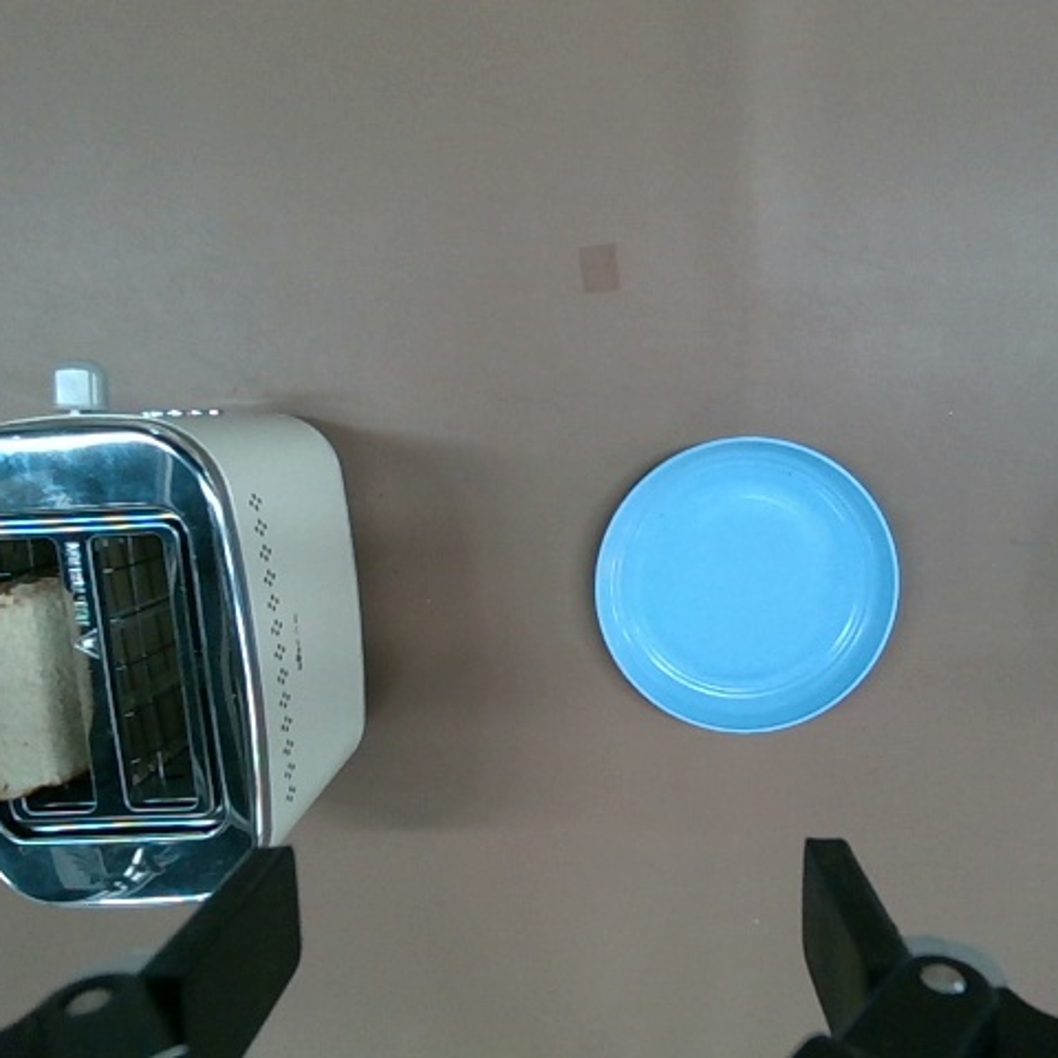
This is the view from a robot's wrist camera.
[request] To get to the plate at column 748, row 556 in this view, which way must the toaster at column 190, row 527 slide, left or right?
[reply] right
[request] Is the plate at column 748, row 556 narrow enough for the robot's fingers, which open to 11 cm?
[reply] no
